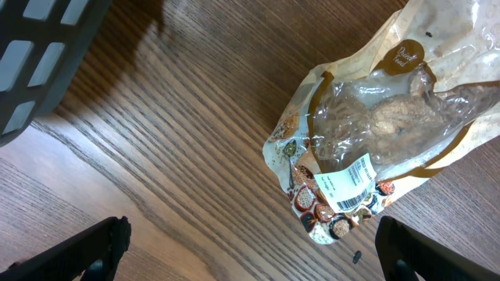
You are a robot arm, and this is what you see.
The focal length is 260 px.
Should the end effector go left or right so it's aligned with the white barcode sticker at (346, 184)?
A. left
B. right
B
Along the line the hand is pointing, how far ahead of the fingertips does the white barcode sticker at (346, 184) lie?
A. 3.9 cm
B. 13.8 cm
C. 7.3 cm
C
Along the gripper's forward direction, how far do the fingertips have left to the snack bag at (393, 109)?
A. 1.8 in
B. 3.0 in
B
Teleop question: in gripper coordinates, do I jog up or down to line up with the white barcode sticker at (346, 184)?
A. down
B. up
A
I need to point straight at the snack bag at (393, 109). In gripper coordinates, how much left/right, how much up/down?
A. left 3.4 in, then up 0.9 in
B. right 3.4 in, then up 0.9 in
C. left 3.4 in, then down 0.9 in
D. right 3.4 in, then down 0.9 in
B
